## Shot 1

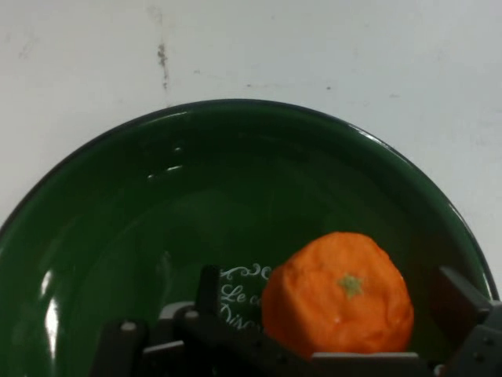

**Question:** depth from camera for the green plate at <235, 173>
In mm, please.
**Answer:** 254 millimeters.

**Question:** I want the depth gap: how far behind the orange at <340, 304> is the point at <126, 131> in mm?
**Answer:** 50 millimeters.

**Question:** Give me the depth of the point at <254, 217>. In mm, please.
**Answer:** 246 millimeters.

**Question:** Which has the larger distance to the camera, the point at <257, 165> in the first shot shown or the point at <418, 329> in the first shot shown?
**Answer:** The point at <257, 165> in the first shot shown.

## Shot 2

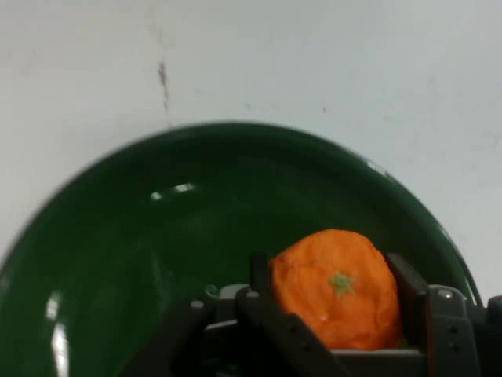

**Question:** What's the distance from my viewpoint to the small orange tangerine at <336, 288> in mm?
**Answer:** 149 millimeters.

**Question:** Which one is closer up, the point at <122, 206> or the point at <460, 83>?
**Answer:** The point at <122, 206>.

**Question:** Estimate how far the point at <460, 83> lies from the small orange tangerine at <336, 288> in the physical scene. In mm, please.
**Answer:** 215 millimeters.

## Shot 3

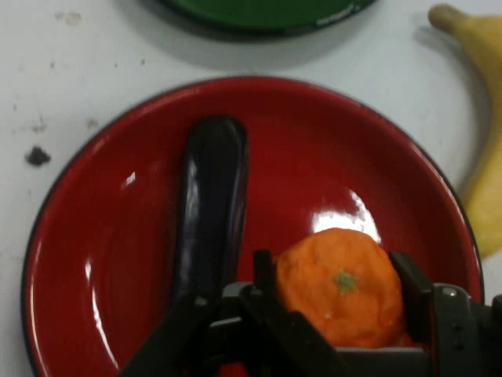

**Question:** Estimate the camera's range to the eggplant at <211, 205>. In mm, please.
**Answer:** 269 millimeters.

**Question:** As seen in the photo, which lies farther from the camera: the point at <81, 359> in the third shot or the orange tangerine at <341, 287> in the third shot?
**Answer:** The point at <81, 359> in the third shot.

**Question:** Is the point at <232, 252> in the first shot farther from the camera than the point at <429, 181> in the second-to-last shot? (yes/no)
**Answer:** No.

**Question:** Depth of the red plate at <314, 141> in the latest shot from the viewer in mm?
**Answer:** 312 millimeters.

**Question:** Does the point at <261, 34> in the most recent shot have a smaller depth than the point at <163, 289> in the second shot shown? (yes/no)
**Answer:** No.

